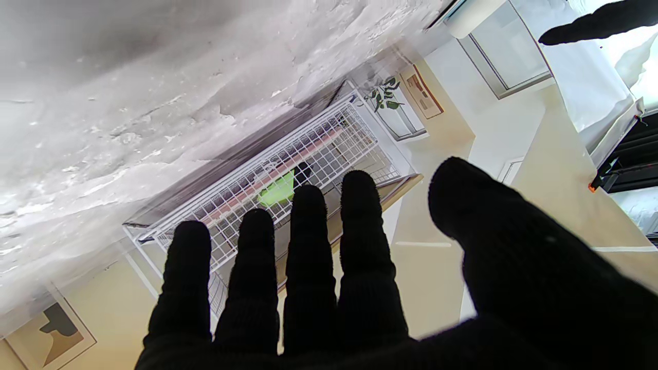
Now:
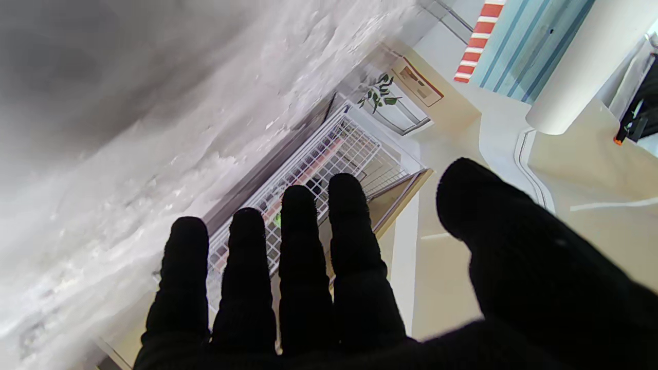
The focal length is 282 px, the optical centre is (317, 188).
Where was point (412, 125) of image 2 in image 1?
[408, 133]
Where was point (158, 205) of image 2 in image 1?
[146, 146]
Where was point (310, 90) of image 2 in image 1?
[322, 68]
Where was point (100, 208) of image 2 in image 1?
[86, 130]
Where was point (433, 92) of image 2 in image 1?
[434, 106]
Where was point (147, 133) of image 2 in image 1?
[156, 58]
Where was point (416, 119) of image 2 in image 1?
[413, 129]
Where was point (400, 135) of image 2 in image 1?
[395, 140]
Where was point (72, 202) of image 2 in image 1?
[59, 112]
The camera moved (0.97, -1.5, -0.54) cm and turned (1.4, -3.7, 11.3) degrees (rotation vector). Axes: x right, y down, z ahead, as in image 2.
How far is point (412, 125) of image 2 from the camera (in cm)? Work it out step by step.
In image 1: (408, 133)
Lens distortion: small
Without the rotation = (408, 133) rotated by (-1.4, 3.7, -11.3) degrees = (416, 120)
Disparity in y = 120 − 125 = -5 px, too small to triangulate
Depth ≈ 80.0 cm
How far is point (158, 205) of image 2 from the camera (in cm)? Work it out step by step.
In image 1: (146, 146)
Lens distortion: small
Without the rotation = (146, 146) rotated by (-1.4, 3.7, -11.3) degrees = (166, 186)
Disparity in y = 186 − 205 = -19 px
Pixels from centre = 186 − 188 = -2 px
Depth = (focal length × move down − pixels from centre × move ahead) ÷ disparity = (282 × (-1.5) − (-2) × (-0.54)) ÷ (-19) = (-423 − 1.08) ÷ (-19) = -424.08 ÷ (-19) = 22.3 cm
